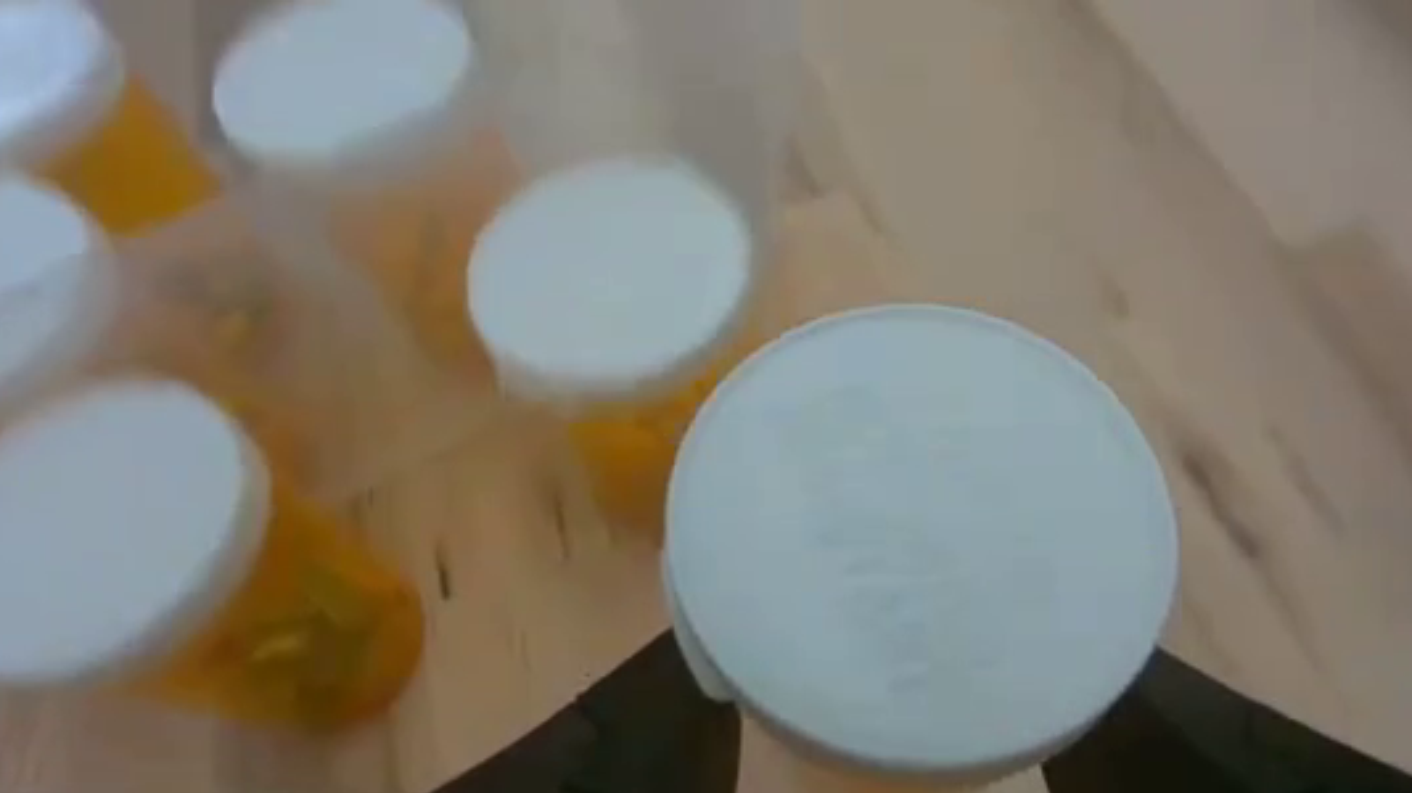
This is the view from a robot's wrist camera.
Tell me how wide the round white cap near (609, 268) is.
1.7 inches
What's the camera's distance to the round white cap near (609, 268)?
5.2 inches
